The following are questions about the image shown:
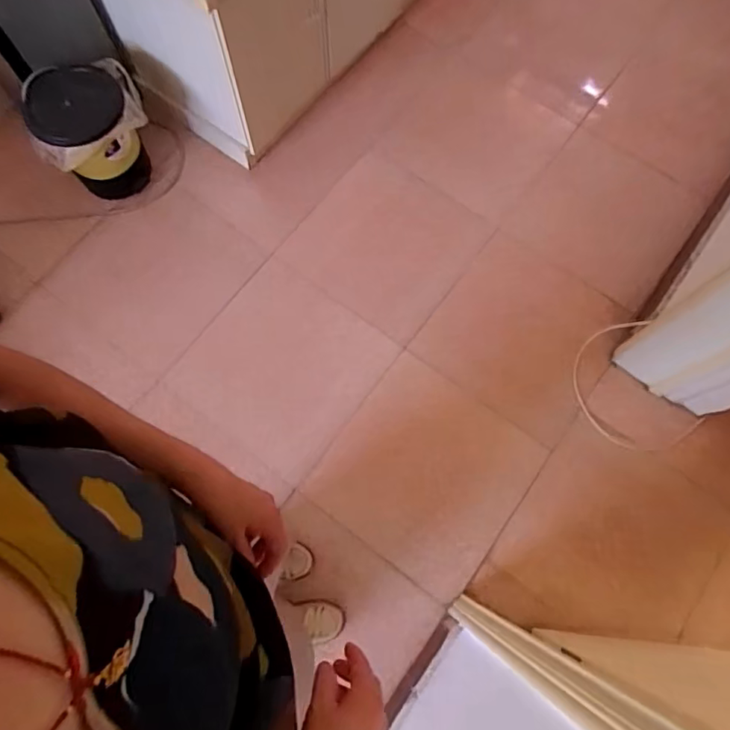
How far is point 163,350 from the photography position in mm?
1573

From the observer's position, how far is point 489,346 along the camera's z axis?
152.2 centimetres

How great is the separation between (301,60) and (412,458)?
112.6 centimetres

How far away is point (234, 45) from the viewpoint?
4.060 feet

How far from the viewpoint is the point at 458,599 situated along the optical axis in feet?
4.330

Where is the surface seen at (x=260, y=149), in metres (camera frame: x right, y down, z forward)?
(-0.313, -0.642, 1.574)

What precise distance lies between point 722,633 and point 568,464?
57.2 centimetres

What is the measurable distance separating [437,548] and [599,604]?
413 mm

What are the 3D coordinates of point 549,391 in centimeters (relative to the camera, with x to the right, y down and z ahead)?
(51.9, 7.4, 148.3)

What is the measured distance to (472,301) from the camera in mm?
1573

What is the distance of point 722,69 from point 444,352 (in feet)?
4.923

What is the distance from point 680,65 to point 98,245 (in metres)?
2.179

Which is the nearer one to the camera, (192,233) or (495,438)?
(495,438)

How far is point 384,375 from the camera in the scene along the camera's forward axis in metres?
1.531

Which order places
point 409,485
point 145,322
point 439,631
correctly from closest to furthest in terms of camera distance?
point 439,631
point 409,485
point 145,322

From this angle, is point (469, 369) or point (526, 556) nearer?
point (526, 556)

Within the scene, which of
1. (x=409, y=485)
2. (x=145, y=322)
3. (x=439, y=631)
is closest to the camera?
(x=439, y=631)

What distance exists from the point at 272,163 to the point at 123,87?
0.452 meters

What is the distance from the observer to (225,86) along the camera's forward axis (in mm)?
1490

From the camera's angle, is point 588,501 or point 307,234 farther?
point 307,234

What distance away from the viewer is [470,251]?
5.361 feet

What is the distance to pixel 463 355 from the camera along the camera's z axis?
59.90 inches

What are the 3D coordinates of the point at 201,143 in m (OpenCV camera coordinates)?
(-0.520, -0.705, 1.682)
